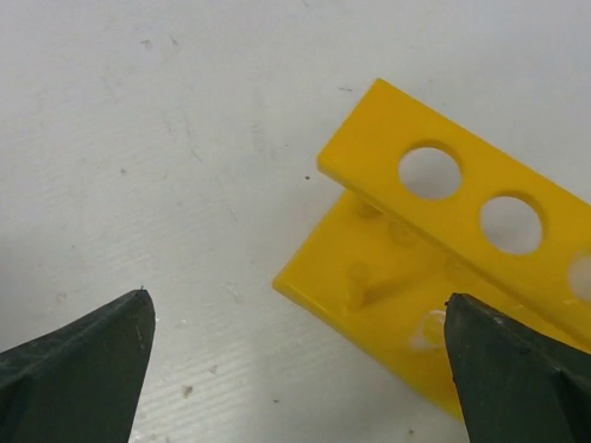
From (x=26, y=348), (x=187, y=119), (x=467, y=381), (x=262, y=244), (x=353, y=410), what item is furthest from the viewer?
(x=187, y=119)

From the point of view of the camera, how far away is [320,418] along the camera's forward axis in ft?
0.780

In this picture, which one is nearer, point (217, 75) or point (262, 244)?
point (262, 244)

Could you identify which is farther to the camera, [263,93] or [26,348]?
[263,93]

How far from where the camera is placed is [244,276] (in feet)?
0.856

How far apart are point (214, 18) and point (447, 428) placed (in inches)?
10.05

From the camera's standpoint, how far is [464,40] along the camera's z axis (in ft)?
0.952

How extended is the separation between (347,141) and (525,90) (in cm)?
15.2

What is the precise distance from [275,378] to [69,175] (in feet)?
0.514

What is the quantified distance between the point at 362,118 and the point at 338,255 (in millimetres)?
84

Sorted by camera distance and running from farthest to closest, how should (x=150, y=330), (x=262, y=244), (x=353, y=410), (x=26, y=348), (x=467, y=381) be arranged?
(x=262, y=244) > (x=353, y=410) > (x=150, y=330) > (x=467, y=381) > (x=26, y=348)

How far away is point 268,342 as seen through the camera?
0.821 ft

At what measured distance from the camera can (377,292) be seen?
0.784 feet

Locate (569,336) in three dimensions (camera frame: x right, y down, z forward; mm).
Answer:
(90, 38, 165)

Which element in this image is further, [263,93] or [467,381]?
[263,93]

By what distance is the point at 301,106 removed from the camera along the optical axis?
0.286 meters

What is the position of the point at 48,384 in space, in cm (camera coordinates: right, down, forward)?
(-4.2, 2.8, 8.8)

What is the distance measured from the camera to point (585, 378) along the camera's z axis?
0.271 feet

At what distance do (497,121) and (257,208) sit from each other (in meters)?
0.136

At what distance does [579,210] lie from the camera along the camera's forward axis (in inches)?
6.52

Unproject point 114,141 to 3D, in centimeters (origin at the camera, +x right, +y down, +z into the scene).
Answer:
(-9.9, -4.4, 28.9)

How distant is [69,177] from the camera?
28.5cm

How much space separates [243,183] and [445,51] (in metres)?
0.135
